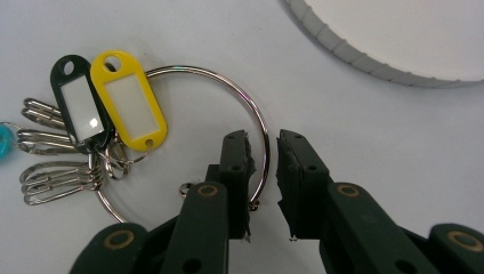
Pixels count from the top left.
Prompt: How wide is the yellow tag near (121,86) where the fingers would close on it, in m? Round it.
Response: 0.02 meters.

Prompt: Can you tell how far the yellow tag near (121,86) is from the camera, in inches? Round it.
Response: 4 inches.

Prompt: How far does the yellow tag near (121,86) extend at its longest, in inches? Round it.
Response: 2 inches.

